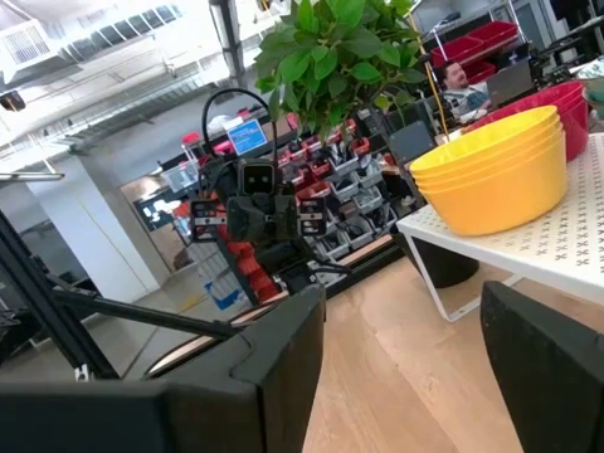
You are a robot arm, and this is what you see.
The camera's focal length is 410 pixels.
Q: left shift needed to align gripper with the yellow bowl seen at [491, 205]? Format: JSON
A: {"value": false}
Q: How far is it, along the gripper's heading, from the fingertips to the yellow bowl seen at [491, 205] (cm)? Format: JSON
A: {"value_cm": 17.7}
